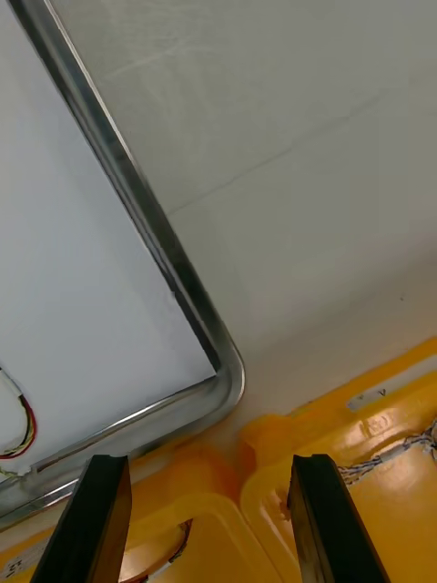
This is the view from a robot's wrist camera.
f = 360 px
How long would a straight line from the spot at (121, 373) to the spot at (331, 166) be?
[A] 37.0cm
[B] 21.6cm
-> B
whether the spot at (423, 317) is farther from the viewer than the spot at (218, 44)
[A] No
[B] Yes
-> B
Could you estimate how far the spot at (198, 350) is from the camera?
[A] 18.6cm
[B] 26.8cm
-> B
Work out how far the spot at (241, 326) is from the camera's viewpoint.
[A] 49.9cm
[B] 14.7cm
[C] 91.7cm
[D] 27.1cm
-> D
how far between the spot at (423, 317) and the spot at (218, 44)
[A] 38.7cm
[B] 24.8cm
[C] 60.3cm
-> B
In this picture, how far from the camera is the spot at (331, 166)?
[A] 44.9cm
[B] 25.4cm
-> B
